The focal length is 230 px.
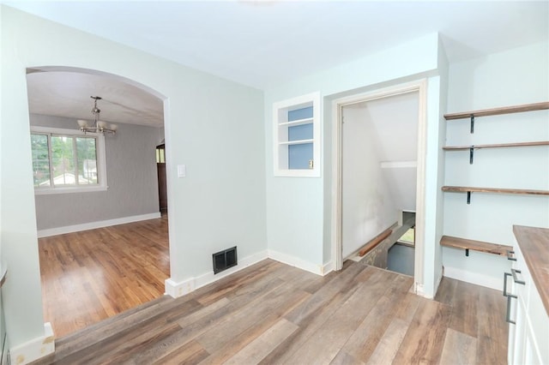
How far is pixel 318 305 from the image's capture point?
7.11ft

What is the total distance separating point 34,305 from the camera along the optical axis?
1.59 meters

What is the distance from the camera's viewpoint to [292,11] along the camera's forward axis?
1.59 meters

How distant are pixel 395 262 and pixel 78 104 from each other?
702 cm

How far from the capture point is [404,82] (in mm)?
2211

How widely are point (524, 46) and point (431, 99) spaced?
985 millimetres

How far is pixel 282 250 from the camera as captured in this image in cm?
316

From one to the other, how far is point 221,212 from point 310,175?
114 centimetres

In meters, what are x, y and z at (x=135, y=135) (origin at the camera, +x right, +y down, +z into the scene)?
(-3.45, -1.16, 5.82)

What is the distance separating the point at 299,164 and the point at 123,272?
8.73 ft

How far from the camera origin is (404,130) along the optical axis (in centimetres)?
335

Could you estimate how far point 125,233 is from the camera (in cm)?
479

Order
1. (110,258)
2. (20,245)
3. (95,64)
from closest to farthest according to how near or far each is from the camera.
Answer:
(20,245)
(95,64)
(110,258)

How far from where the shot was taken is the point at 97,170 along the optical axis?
5.40 metres

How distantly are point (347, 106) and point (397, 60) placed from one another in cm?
88

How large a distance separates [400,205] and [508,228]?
2.91 meters

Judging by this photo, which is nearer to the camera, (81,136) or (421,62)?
(421,62)

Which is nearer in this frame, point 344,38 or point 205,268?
point 344,38

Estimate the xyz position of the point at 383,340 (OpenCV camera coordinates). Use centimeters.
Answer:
(80, 115, 170)

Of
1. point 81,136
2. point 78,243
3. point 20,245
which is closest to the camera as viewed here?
point 20,245

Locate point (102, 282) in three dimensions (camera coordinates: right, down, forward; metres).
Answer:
(-2.01, 1.17, 2.73)

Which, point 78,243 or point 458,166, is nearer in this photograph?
point 458,166

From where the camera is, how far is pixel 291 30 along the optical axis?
181 cm
